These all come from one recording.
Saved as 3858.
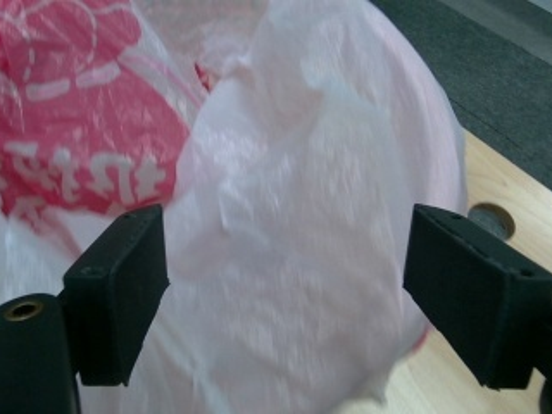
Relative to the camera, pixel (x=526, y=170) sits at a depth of 4.0 feet.
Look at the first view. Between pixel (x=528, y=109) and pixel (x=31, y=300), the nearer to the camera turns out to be pixel (x=31, y=300).
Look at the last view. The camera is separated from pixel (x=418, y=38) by 4.9 feet.
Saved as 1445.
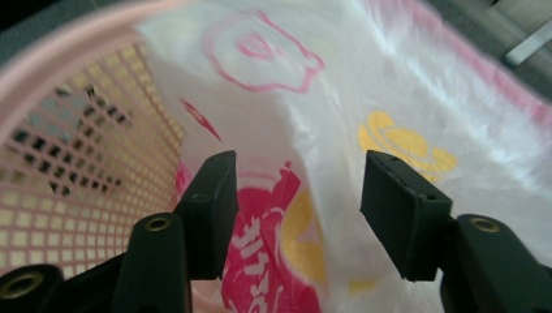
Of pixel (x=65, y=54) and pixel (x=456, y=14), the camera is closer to pixel (x=65, y=54).
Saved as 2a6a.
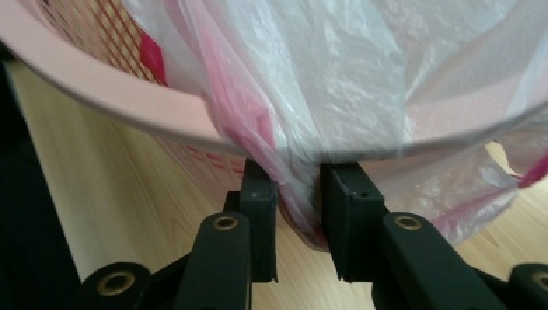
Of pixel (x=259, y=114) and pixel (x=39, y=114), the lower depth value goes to pixel (x=259, y=114).
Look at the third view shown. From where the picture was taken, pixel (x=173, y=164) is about 1.1 feet away.
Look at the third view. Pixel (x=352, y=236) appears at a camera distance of 0.3 feet.
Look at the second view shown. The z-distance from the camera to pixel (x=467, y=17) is 4.4 feet.
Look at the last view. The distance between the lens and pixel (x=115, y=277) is 0.2 feet.
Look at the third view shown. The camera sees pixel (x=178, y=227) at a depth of 1.0 feet.
